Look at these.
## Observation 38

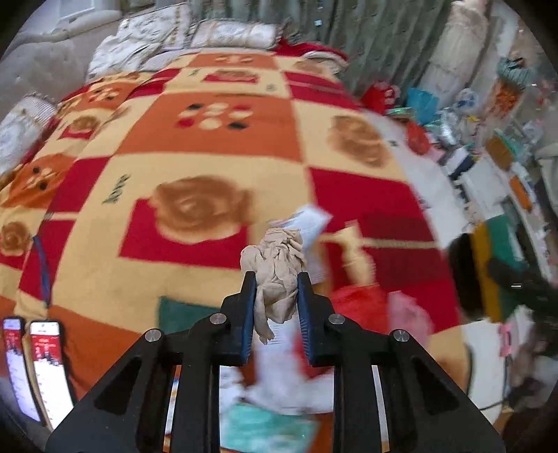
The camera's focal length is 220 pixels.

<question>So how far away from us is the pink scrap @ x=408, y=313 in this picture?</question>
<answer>0.186 meters.</answer>
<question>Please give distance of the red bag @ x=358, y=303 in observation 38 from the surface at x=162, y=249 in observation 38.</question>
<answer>0.210 meters.</answer>
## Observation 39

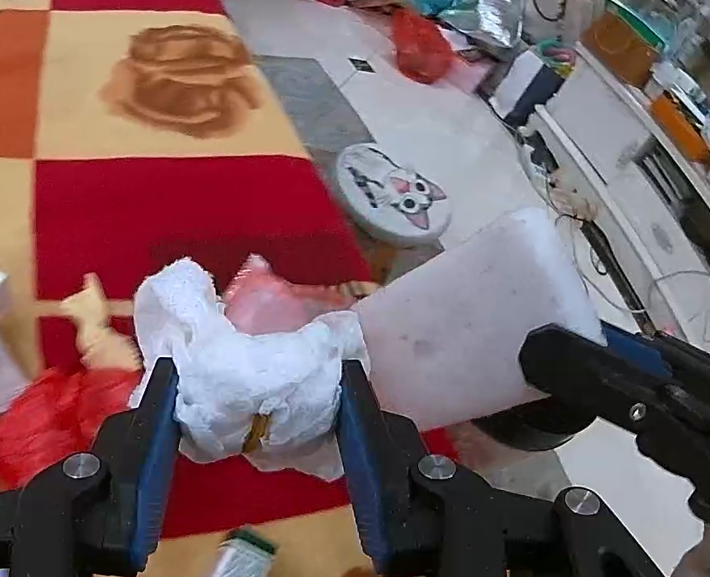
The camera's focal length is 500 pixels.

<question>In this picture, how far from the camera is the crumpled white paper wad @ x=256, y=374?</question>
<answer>0.106 meters.</answer>
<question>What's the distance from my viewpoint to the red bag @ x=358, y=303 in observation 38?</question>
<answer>0.171 meters.</answer>
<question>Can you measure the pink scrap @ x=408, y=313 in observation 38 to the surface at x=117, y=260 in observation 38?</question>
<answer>0.332 meters.</answer>
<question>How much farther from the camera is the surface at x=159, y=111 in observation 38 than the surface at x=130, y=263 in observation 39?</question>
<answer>0.084 meters.</answer>
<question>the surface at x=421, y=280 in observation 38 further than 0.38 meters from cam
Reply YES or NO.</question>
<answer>NO.</answer>
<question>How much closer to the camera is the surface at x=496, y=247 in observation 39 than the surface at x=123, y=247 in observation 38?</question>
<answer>0.067 meters.</answer>
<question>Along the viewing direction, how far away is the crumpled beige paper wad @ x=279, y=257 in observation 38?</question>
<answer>0.125 meters.</answer>
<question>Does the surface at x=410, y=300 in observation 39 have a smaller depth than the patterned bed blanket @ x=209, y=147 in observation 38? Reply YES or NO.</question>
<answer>YES.</answer>
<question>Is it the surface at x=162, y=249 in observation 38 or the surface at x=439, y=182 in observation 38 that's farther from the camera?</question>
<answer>The surface at x=439, y=182 in observation 38.</answer>
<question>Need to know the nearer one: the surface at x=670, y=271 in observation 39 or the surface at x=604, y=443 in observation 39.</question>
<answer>The surface at x=604, y=443 in observation 39.</answer>
